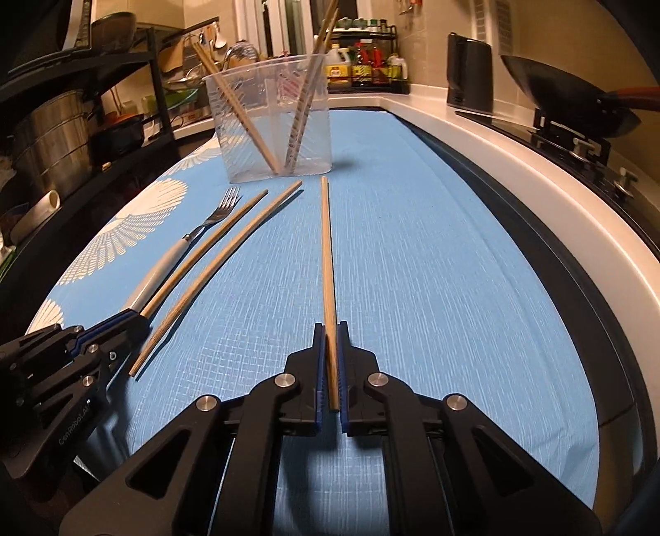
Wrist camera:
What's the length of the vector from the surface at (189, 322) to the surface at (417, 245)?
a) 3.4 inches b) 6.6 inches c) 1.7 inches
b
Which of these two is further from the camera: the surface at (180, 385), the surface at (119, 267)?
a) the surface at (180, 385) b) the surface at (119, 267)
b
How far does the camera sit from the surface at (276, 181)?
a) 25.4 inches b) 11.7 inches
b
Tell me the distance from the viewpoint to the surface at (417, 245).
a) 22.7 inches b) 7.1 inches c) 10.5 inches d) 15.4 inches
b
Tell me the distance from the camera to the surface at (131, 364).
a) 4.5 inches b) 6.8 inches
a
